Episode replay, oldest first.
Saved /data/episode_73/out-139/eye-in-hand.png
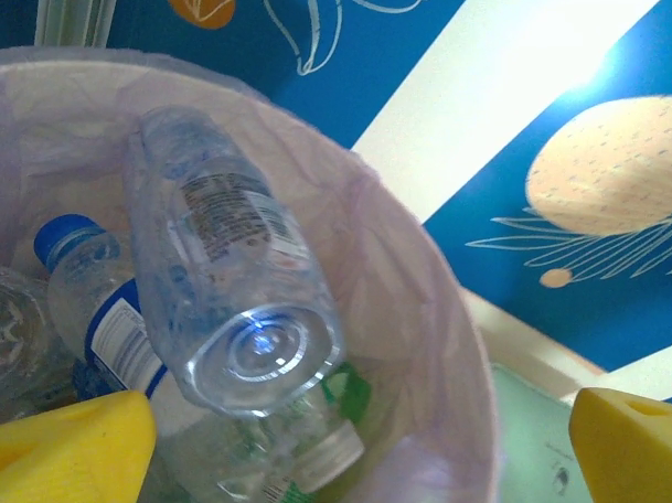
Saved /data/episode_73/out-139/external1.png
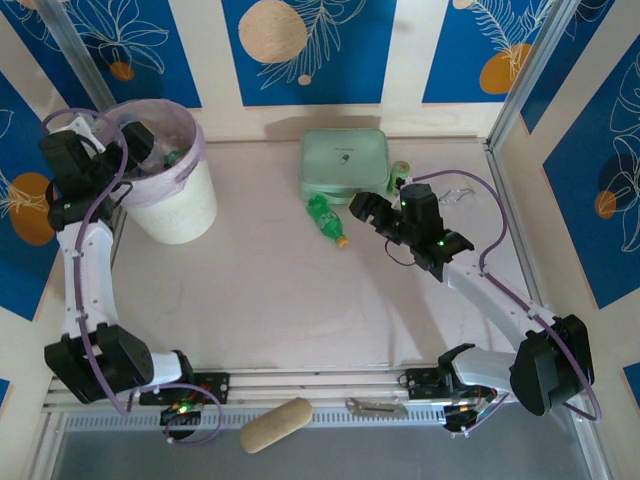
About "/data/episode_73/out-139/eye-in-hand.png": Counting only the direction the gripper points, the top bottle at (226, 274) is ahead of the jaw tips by 0.02 m.
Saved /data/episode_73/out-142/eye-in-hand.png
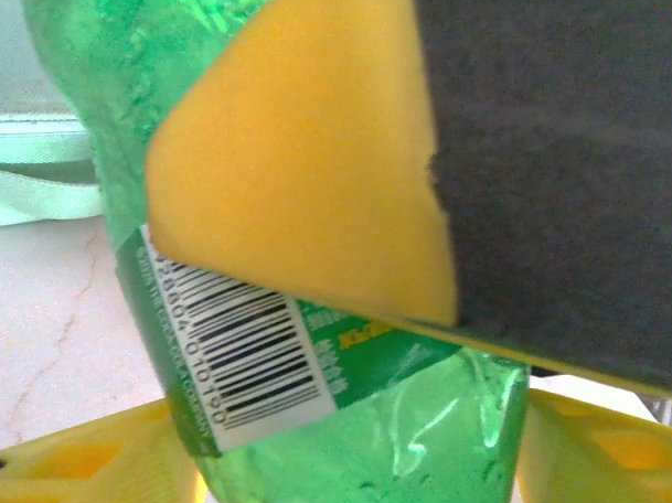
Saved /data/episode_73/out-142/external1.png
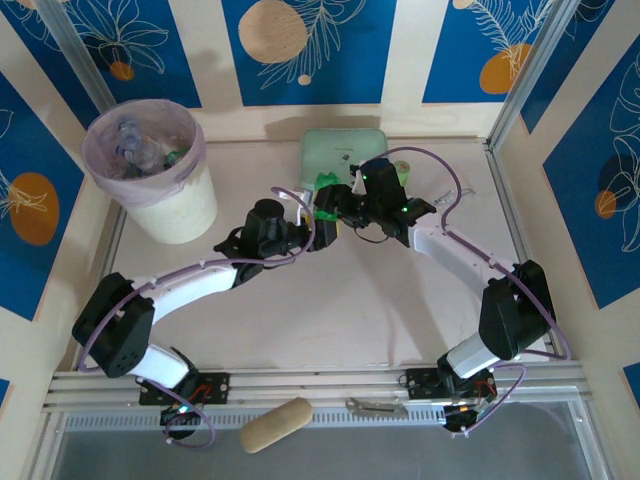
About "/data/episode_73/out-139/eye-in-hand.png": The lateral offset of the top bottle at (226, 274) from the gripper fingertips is 0.03 m to the left.
